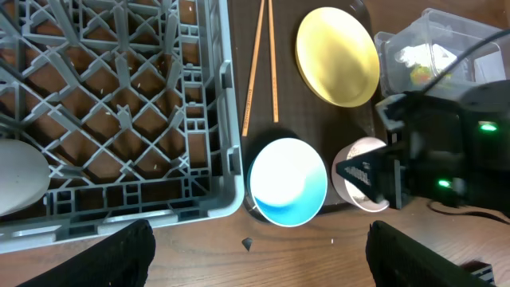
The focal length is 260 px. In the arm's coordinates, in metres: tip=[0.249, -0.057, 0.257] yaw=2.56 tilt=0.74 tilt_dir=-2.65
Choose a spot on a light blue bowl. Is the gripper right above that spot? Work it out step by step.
Light blue bowl: at (288, 175)
Going straight down, the gripper lands at: (173, 202)
Error right in the image ≈ 0.168 m
Error up in the image ≈ 0.040 m
Image right, in the arm's axes = (cos(yaw), sin(yaw)) = (cos(2.56), sin(2.56)) = (-0.836, 0.549)
Image up, in the arm's axes = (-sin(yaw), cos(yaw)) = (-0.549, -0.836)
Move = error right * image right + error up * image up = 0.168 * (-0.836, 0.549) + 0.040 * (-0.549, -0.836) = (-0.162, 0.059) m
New position = tip + move = (0.249, -0.057) + (-0.162, 0.059) = (0.087, 0.002) m
Distance to move = sqrt((-0.162)^2 + 0.059^2) = 0.172 m
Lined up (within 0.02 m)? 0.172 >= 0.02, so no
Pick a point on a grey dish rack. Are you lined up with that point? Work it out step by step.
Grey dish rack: at (192, 192)
Going straight down, the gripper lands at: (173, 202)
Error right in the image ≈ 0.024 m
Error up in the image ≈ 0.013 m
Image right, in the arm's axes = (cos(yaw), sin(yaw)) = (cos(2.56), sin(2.56)) = (-0.836, 0.549)
Image up, in the arm's axes = (-sin(yaw), cos(yaw)) = (-0.549, -0.836)
Move = error right * image right + error up * image up = 0.024 * (-0.836, 0.549) + 0.013 * (-0.549, -0.836) = (-0.027, 0.002) m
New position = tip + move = (0.249, -0.057) + (-0.027, 0.002) = (0.222, -0.055) m
Distance to move = sqrt((-0.027)^2 + 0.002^2) = 0.027 m
Lined up (within 0.02 m)? 0.027 >= 0.02, so no
